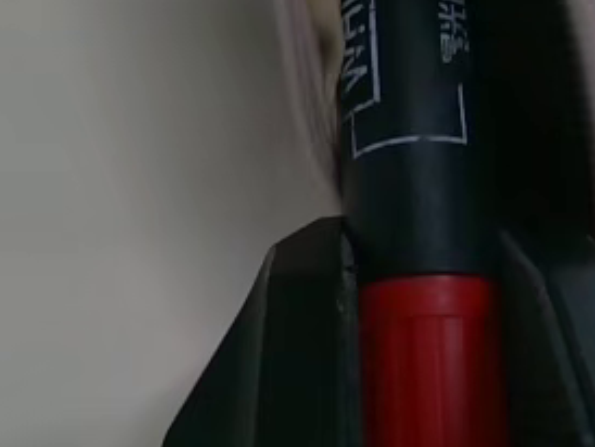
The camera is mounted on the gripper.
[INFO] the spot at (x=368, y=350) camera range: 8.6 cm.
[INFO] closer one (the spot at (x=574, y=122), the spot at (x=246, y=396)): The spot at (x=246, y=396).
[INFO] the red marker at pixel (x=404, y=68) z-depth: 9.3 cm.
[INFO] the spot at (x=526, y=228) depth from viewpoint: 8.8 cm.
